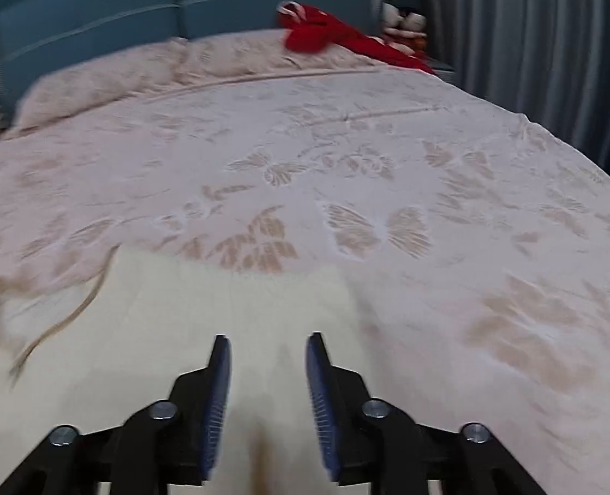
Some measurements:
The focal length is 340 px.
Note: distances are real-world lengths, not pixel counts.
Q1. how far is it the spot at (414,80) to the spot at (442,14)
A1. 39.4 inches.

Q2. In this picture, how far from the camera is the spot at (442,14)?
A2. 58.1 inches.

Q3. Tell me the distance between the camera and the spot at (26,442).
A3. 5.9 inches.

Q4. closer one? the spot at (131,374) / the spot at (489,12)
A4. The spot at (131,374).

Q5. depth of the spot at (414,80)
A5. 39.2 inches.

